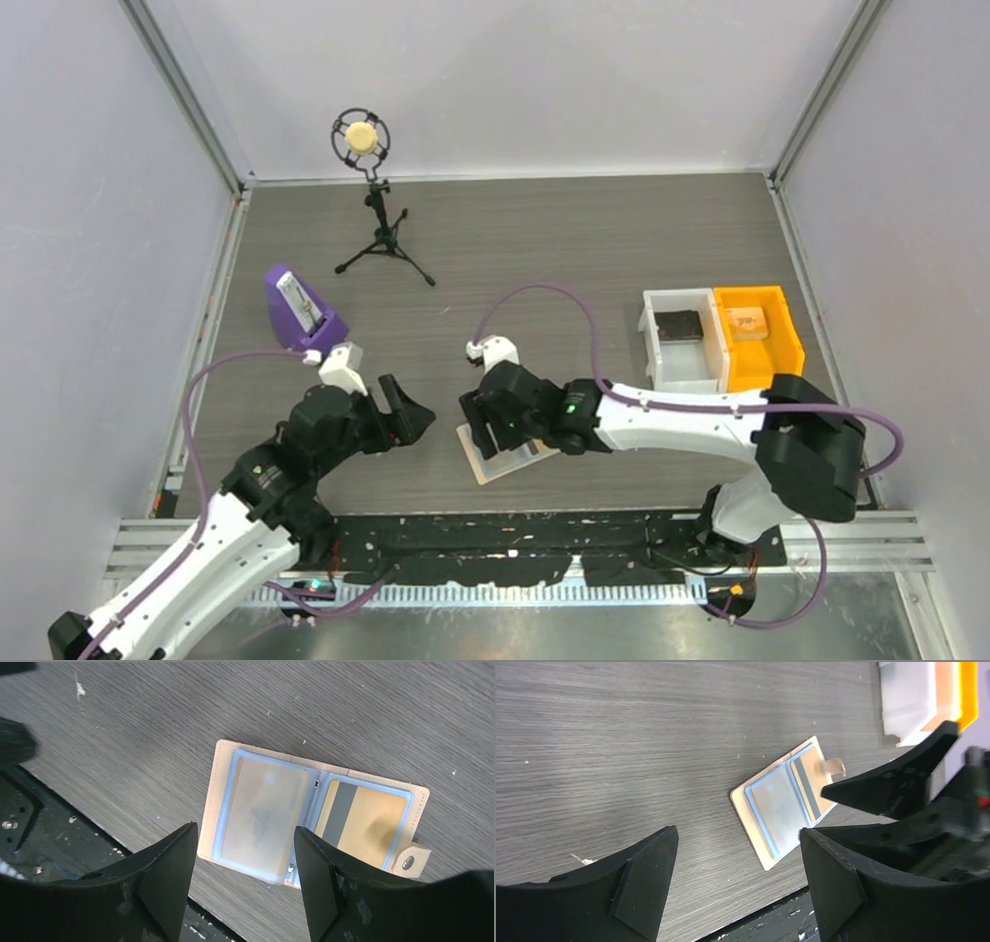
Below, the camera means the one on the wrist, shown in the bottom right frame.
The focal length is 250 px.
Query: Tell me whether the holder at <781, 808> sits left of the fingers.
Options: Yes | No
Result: No
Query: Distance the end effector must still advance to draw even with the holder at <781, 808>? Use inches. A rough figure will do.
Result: 4 inches
